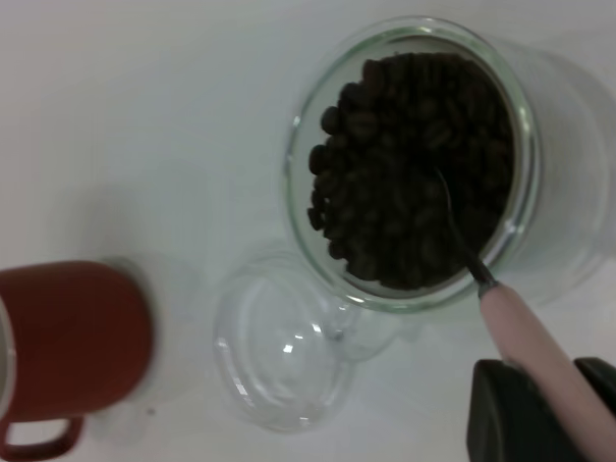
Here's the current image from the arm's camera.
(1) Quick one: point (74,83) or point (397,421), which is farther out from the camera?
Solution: Point (74,83).
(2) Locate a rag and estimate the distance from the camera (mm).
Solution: I can't spot any rag.
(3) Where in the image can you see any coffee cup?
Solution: (82,338)
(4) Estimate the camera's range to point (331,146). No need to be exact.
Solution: 207 millimetres.
